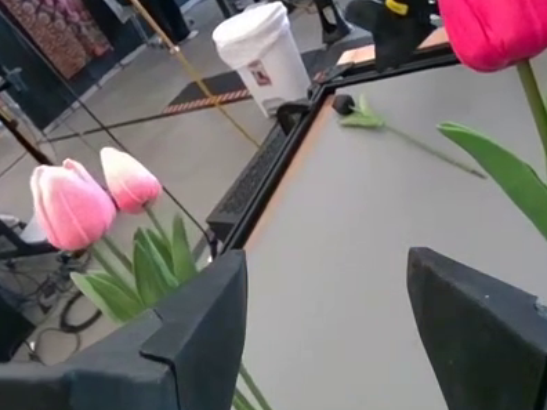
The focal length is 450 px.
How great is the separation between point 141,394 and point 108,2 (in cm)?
618.8

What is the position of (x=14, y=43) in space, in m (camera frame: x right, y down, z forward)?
(-2.629, -1.643, 4.523)

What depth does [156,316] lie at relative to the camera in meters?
0.07

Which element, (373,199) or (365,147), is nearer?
(373,199)

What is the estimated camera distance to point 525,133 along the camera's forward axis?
0.55 m

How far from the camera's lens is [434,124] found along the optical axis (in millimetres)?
648

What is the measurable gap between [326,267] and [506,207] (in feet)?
0.70

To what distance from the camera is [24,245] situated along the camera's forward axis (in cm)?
276.0

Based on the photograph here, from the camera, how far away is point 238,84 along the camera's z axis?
3.52 metres

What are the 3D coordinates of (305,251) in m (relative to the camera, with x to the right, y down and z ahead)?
(0.042, 0.060, 0.581)

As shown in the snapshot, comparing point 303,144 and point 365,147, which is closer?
point 365,147

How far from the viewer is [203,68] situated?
4.20 m

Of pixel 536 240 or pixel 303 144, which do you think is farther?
pixel 303 144

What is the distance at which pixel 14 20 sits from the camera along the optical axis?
4.58m

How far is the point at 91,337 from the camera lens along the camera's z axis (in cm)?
209.4

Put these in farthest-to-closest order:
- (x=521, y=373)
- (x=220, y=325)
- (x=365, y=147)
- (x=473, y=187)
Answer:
(x=365, y=147), (x=473, y=187), (x=220, y=325), (x=521, y=373)

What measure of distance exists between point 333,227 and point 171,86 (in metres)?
3.98

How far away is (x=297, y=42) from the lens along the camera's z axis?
3.61 meters

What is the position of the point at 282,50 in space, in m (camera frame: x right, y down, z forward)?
(0.053, -0.890, 2.551)

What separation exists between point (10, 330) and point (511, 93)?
248.4 cm

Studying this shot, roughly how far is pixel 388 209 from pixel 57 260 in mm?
2629

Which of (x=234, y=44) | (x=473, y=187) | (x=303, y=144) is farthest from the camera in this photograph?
(x=234, y=44)
